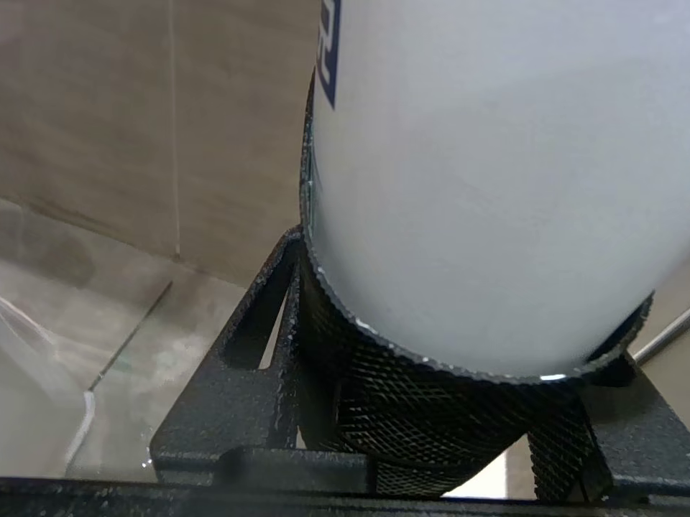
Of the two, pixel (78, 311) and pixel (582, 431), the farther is pixel (78, 311).
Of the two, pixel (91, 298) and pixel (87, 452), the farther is pixel (91, 298).
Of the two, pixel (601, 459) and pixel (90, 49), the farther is pixel (90, 49).
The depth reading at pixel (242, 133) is 33.5 centimeters.
